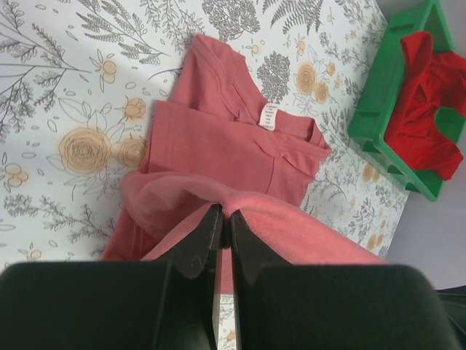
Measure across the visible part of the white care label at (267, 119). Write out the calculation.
True size ~ 3.2 cm
Endpoints: (266, 129), (271, 102)
Size in the image = sqrt((271 - 266)**2 + (129 - 102)**2) = 27 px
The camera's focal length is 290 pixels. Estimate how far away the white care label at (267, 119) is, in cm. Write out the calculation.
Distance from the camera = focal length * true size / size in the image = 290 * 3.2 / 27 = 34.4 cm
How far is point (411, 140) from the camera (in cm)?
56.8
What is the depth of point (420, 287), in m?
0.032
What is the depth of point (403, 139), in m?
0.542
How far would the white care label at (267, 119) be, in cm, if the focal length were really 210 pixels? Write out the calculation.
Distance from the camera = focal length * true size / size in the image = 210 * 3.2 / 27 = 24.9 cm
